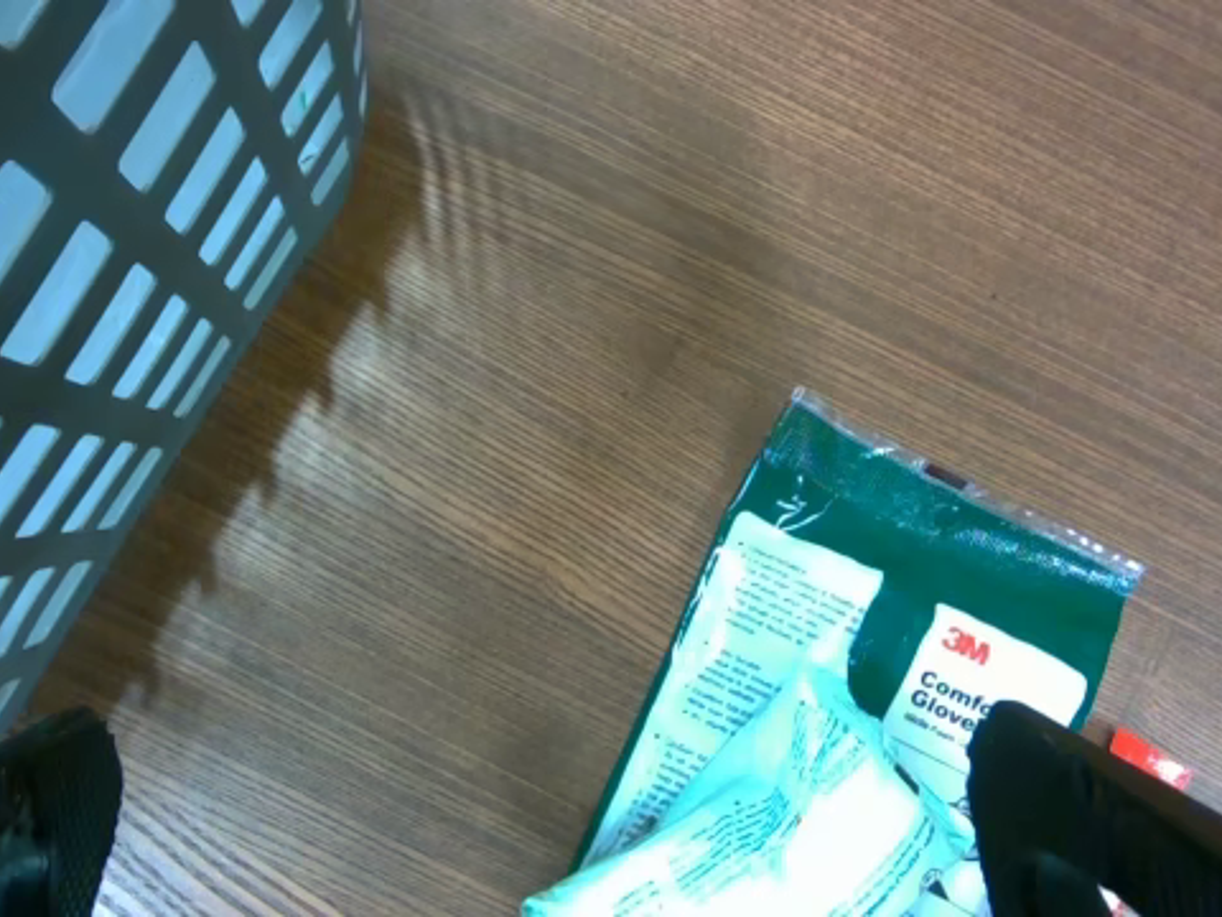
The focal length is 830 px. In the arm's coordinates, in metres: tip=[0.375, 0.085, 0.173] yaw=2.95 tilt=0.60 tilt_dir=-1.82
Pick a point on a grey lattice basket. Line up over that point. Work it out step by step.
Grey lattice basket: pixel (42, 174)
Spot straight below the gripper: (526, 637)
Gap right in the image ≈ -0.073 m
Gap up in the image ≈ 0.078 m
Image right, in the arm's axes = (cos(yaw), sin(yaw)) = (cos(2.95), sin(2.95)) = (-0.982, 0.190)
Image up, in the arm's axes = (-sin(yaw), cos(yaw)) = (-0.190, -0.982)
Move = gap right · image right + gap up · image up = -0.073 · (-0.982, 0.190) + 0.078 · (-0.190, -0.982) = (0.057, -0.090) m
Goal = tip + move = (0.375, 0.085) + (0.057, -0.090) = (0.432, -0.005) m
Distance to move = √(0.057² + (-0.090)²) = 0.107 m
Lined up before the move (within 0.02 m)? 0.107 ≥ 0.02, so no
